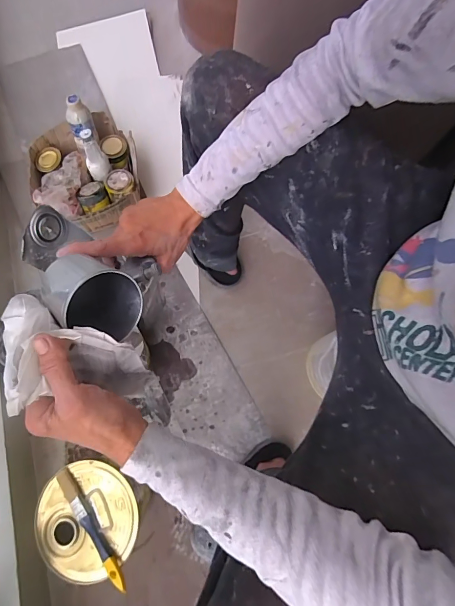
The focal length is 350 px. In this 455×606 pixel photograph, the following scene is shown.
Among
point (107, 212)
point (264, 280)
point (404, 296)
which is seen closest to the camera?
point (404, 296)

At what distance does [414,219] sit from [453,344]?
0.623 feet

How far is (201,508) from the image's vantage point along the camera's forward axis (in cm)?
29.0

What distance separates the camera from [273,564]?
0.290m

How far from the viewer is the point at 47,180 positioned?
2.610ft

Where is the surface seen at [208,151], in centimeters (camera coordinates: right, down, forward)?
(-3.1, -18.6, 41.5)

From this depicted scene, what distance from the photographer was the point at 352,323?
0.510m

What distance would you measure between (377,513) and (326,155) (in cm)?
38.0

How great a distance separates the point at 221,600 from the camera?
34.2cm

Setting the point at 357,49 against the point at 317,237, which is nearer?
the point at 357,49

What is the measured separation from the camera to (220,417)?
2.601ft

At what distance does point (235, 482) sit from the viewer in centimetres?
31.3

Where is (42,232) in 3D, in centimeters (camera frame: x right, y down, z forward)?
(-30.2, -11.7, 50.6)

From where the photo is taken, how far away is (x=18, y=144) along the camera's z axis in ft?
3.021

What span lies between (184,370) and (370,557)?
547 millimetres

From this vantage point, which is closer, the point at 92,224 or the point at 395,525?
the point at 395,525

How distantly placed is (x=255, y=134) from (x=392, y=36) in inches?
5.32

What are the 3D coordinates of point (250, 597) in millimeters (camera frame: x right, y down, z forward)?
(10, 247, 333)

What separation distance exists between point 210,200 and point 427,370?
26.5 centimetres

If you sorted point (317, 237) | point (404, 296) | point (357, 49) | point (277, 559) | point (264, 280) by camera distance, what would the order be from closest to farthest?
point (277, 559) < point (357, 49) < point (404, 296) < point (317, 237) < point (264, 280)

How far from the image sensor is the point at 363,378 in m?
0.484

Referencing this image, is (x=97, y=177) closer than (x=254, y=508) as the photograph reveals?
No

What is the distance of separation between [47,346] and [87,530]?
0.413 meters
